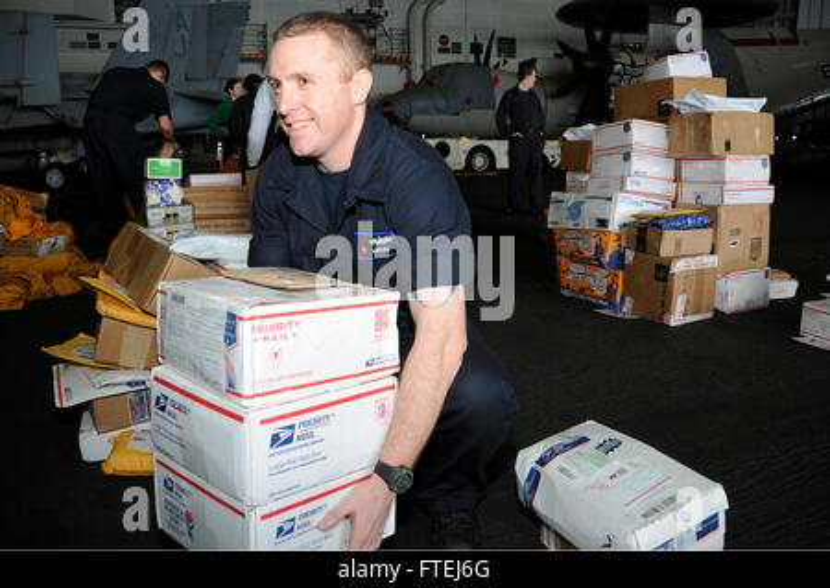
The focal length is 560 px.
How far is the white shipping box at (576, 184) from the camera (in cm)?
362.7
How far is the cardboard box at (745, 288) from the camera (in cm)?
308.8
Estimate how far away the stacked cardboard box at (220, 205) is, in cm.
276.6
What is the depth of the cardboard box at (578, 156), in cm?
363.7
